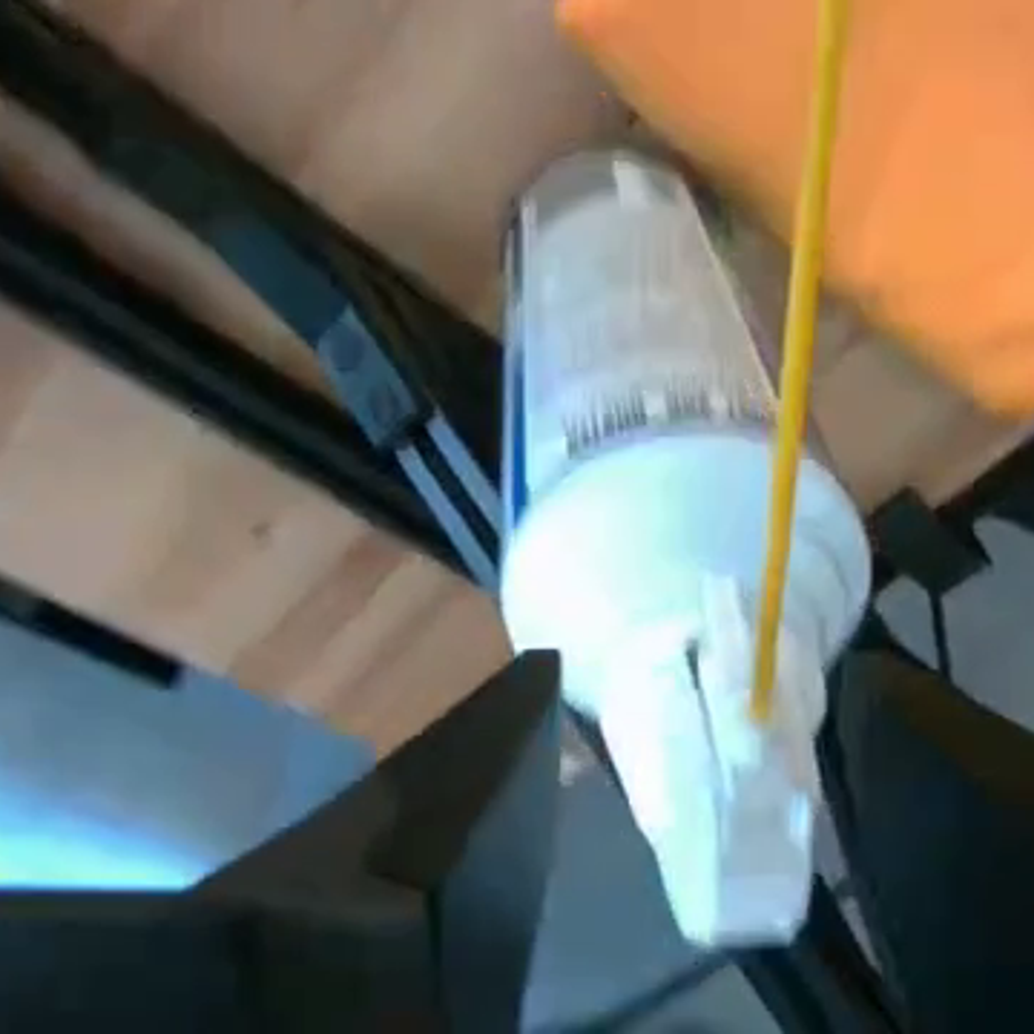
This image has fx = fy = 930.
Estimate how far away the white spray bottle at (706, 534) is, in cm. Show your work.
Physical size ≈ 6.4 cm
Endpoints: (510, 638), (828, 470)
Size in pixels = √((828 - 510)² + (638 - 470)²) = 360 px
Distance = focal length × physical size / size in pixels = 930 × 6.4 / 360 = 16.5 cm
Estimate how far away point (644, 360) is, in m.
0.182
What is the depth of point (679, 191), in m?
0.264
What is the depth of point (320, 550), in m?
0.365
